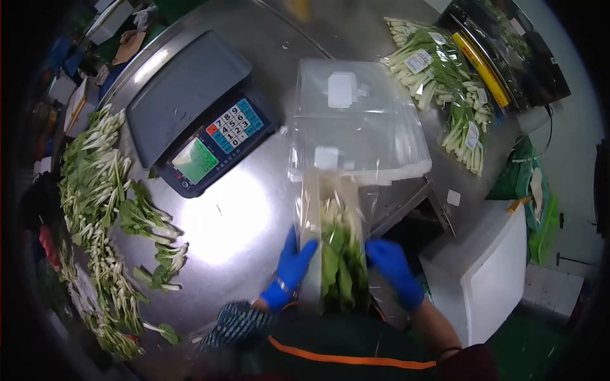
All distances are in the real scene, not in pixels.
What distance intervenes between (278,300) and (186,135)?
15.08 inches

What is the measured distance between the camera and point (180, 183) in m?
0.39

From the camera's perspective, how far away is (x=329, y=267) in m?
0.33

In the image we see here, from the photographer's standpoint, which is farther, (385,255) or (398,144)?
(398,144)

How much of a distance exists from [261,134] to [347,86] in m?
0.26

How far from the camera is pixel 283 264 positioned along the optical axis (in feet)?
1.09

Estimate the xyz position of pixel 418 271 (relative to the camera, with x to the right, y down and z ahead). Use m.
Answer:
(0.452, 0.353, 0.688)

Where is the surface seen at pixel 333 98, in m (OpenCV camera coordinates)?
(0.053, -0.235, 0.468)

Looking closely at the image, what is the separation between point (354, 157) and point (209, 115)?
0.35 metres

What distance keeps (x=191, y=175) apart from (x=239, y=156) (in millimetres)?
128

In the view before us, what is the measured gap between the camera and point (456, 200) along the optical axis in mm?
479

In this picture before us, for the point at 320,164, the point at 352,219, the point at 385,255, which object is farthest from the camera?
the point at 320,164

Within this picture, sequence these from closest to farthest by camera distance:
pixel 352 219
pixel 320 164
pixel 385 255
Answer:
pixel 385 255, pixel 352 219, pixel 320 164

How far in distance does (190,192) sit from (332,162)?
364 millimetres

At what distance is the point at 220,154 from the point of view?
1.353 feet

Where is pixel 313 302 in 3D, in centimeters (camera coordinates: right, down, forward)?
(0.2, 21.3, 32.0)

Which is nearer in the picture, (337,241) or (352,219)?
(337,241)

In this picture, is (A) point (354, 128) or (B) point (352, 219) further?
(A) point (354, 128)

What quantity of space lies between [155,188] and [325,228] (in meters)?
0.51

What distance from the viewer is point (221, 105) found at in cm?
35.5

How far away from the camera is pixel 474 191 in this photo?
0.48 metres

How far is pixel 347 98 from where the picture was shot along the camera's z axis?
1.528ft

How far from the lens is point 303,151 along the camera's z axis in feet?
1.52
